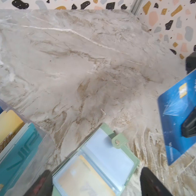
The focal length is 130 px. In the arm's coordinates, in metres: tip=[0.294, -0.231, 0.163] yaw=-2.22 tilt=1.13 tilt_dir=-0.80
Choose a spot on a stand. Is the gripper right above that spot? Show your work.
Stand: pixel (44, 140)
Where the gripper would land: (65, 195)
Offset right in the image ≈ -0.046 m
Offset up in the image ≈ 0.074 m
Image right, in the arm's axes = (cos(yaw), sin(yaw)) = (cos(-2.22), sin(-2.22)) = (-0.605, -0.797)
Image up, in the arm's axes = (-sin(yaw), cos(yaw)) = (0.797, -0.605)
Move = offset right × image right + offset up × image up = -0.046 × (-0.605, -0.797) + 0.074 × (0.797, -0.605) = (0.087, -0.008) m
Target = tip + move = (0.294, -0.231) + (0.087, -0.008) = (0.381, -0.239) m
Distance to move = √(0.087² + (-0.008)²) = 0.087 m
Lined up (within 0.02 m)? 0.087 ≥ 0.02, so no
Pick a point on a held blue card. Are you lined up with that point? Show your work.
Held blue card: pixel (174, 109)
Where the gripper would land: (65, 195)
Offset right in the image ≈ 0.061 m
Offset up in the image ≈ 0.047 m
Image right, in the arm's axes = (cos(yaw), sin(yaw)) = (cos(-2.22), sin(-2.22)) = (-0.605, -0.797)
Image up, in the arm's axes = (-sin(yaw), cos(yaw)) = (0.797, -0.605)
Move = offset right × image right + offset up × image up = 0.061 × (-0.605, -0.797) + 0.047 × (0.797, -0.605) = (0.001, -0.077) m
Target = tip + move = (0.294, -0.231) + (0.001, -0.077) = (0.295, -0.308) m
Distance to move = √(0.001² + (-0.077)²) = 0.077 m
Lined up (within 0.02 m)? 0.077 ≥ 0.02, so no
